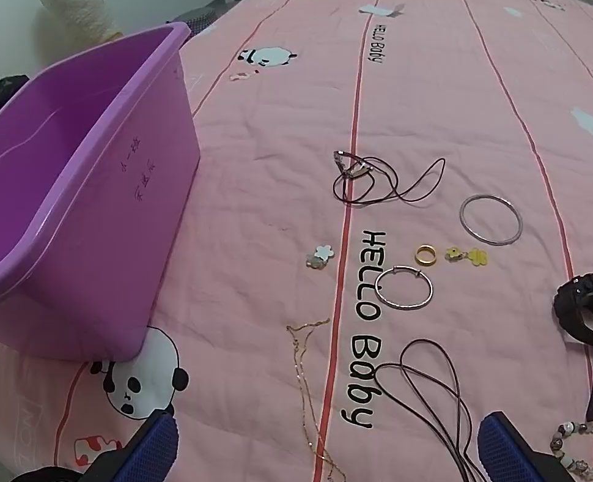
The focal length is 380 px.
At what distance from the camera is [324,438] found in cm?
25.5

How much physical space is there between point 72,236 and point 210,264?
17.7 centimetres

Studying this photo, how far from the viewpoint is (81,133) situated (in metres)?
0.464

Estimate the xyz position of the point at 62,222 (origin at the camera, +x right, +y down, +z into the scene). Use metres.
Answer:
(-0.135, -0.017, 0.187)

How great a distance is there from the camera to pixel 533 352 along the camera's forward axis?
0.269 m

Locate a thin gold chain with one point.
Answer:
(305,396)

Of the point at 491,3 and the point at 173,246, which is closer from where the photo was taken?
the point at 173,246

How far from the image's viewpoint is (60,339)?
264 millimetres

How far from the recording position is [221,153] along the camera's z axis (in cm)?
48.4

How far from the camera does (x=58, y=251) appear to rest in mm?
195

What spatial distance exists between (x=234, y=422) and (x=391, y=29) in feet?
2.554

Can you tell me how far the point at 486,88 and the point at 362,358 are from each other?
1.625 feet

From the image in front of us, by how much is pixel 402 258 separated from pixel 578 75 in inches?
25.26

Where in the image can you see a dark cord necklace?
(445, 419)

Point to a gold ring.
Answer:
[427, 254]

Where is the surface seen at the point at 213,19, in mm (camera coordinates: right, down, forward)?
(-476, -1255, 1801)

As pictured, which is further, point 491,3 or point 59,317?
point 491,3

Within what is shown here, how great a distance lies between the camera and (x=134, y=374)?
0.306m

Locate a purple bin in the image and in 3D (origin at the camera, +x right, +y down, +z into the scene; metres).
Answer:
[41,218], at (-0.144, -0.020, 0.177)

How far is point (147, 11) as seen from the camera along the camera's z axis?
1975 mm

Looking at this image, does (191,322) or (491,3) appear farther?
(491,3)
